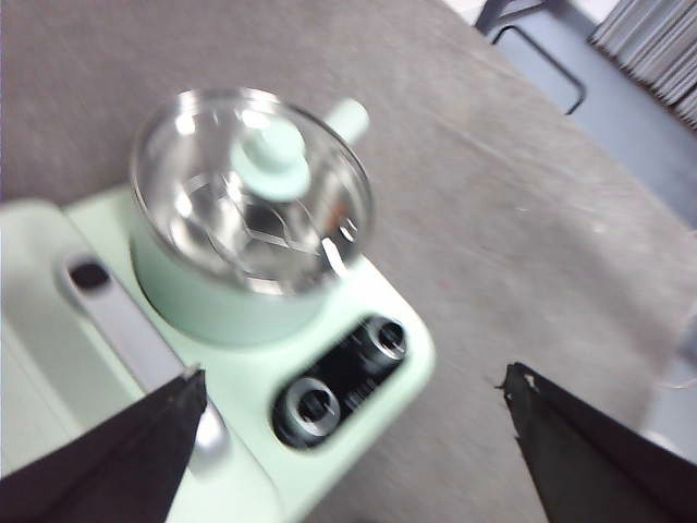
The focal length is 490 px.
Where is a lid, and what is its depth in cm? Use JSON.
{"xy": [251, 187], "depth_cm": 29.8}
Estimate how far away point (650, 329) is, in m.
0.616
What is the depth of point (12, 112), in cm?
44.6
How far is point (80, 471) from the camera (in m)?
0.078
